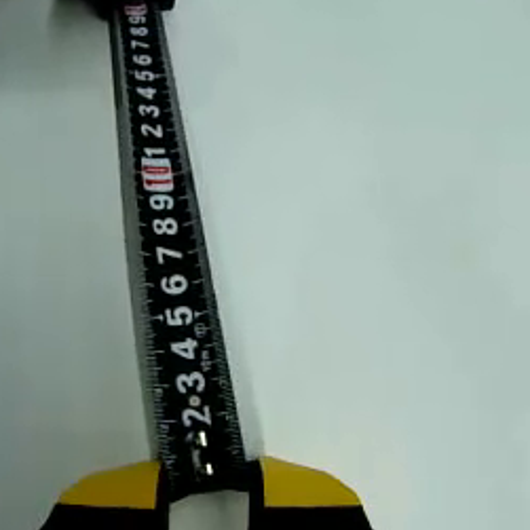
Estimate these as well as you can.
Q1. Can I get the width of the tape measure? I need it in millimetres. Reply in plain English.
A1. The width of the tape measure is 22 millimetres.

